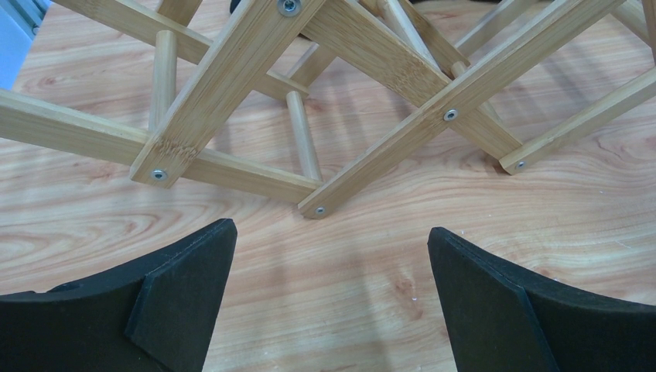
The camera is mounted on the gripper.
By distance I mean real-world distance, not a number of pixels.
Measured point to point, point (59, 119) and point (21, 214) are 18 centimetres apart.
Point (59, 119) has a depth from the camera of 14 centimetres.
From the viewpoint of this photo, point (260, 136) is 28 centimetres away.
